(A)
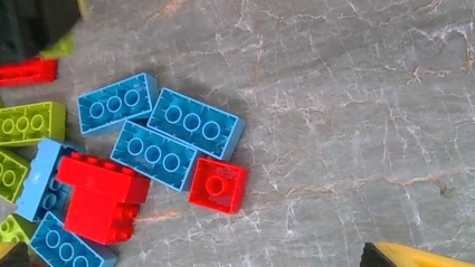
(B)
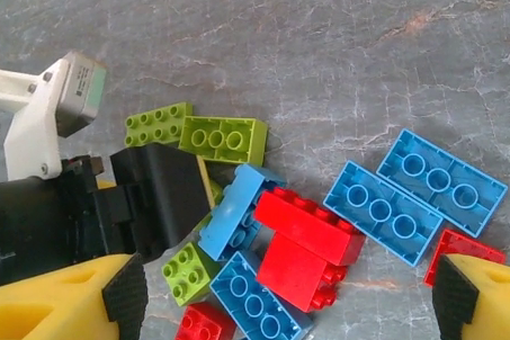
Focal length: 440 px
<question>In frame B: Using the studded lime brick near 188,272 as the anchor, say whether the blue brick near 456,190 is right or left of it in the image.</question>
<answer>right</answer>
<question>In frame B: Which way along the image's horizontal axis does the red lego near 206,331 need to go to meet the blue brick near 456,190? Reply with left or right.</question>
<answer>right</answer>
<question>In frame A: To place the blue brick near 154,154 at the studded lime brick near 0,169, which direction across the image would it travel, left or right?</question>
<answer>left</answer>
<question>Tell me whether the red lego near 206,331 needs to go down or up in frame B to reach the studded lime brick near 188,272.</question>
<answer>up</answer>
